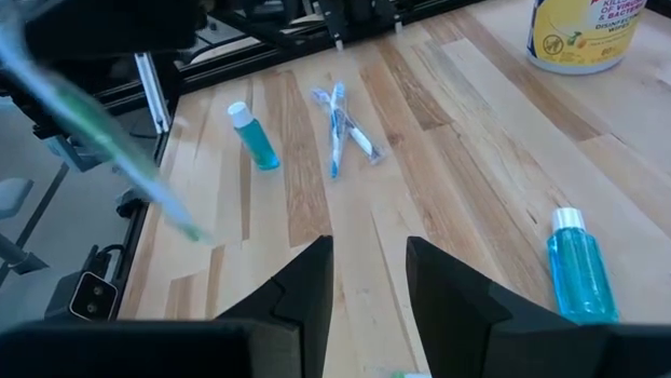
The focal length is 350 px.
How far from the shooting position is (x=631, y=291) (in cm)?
25.4

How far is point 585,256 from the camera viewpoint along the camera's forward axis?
25.8 cm

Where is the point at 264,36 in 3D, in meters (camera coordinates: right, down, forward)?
(-0.123, -0.265, 0.609)

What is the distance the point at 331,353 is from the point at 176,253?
8.50 inches

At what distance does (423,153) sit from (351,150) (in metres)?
0.088

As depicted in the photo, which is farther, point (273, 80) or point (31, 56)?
point (273, 80)

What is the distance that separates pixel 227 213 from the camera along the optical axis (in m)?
0.412

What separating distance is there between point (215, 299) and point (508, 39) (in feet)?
1.727

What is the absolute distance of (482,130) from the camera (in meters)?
0.402

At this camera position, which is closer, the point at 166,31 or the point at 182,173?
the point at 166,31

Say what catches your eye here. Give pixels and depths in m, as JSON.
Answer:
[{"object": "blue toothbrush", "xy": [337, 124], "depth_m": 0.455}]

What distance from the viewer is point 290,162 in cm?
44.7

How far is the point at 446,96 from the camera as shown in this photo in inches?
18.12

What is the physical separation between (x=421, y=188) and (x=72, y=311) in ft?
1.131

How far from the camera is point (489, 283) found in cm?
7.3

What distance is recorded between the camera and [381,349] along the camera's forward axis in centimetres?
27.0

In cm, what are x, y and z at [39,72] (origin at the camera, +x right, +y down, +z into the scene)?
(-12.9, -5.0, 15.2)

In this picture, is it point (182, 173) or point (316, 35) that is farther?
point (316, 35)
